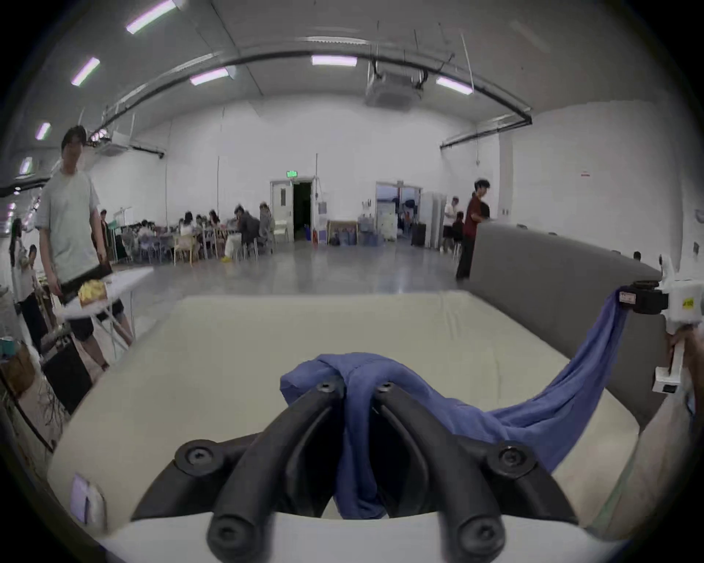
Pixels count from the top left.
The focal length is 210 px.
Of the point at column 472, row 188 and the point at column 324, row 98, the camera is closer to the point at column 324, row 98.
Of the point at column 475, row 209 and the point at column 287, row 211, the camera is closer to the point at column 475, row 209.
The camera sees the point at column 223, row 220 at a depth of 6.1 m.
The point at column 343, row 220 lies at a distance from the point at column 287, row 211 of about 1.9 m.
The distance of the point at column 332, row 246 from the point at column 472, row 188 is about 6.1 m.
The depth of the point at column 343, row 220 is 6.8 m.
The range from the camera to the point at column 332, row 246 is 6.1 m.
